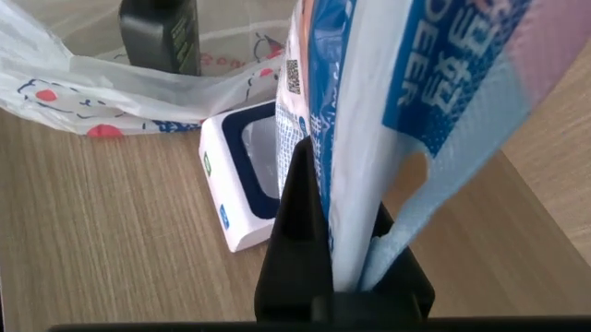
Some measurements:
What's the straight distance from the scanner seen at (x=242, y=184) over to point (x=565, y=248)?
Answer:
32.3 cm
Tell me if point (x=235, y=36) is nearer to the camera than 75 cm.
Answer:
yep
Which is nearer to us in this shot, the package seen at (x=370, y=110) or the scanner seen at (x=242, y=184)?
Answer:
the package
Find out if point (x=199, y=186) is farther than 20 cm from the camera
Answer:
yep
